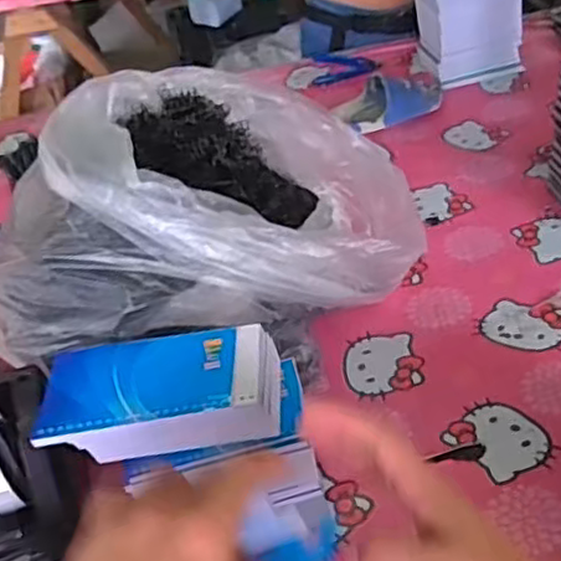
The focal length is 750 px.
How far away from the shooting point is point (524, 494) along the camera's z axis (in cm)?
57.3

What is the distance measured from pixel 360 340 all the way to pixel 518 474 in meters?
0.223

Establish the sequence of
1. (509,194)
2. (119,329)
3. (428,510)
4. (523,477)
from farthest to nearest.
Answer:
(509,194) → (119,329) → (523,477) → (428,510)

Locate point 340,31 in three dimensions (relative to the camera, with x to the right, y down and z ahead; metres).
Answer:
(0.108, -0.422, 1.322)

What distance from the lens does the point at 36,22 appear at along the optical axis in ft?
7.320

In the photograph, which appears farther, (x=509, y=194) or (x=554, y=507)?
(x=509, y=194)

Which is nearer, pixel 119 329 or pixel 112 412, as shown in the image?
pixel 112 412

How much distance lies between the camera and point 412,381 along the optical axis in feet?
2.263

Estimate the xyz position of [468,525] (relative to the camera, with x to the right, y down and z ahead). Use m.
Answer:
(0.096, 0.126, 0.369)

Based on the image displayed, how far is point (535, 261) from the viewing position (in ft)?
2.615

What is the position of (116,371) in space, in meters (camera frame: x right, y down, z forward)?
(-0.114, 0.066, 0.554)

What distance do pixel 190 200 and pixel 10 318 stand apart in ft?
0.626

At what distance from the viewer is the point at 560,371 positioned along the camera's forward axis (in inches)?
26.09

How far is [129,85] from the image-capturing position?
0.797m

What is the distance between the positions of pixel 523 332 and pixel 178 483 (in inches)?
18.07

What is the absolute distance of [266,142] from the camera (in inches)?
32.80

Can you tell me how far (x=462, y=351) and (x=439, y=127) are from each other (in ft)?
1.508

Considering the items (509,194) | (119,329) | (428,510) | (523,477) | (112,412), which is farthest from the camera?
(509,194)

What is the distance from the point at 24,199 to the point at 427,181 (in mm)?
479

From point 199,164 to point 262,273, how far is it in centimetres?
12.5

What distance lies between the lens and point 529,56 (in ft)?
3.874

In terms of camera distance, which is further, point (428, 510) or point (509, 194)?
point (509, 194)

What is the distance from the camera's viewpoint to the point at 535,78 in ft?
3.697
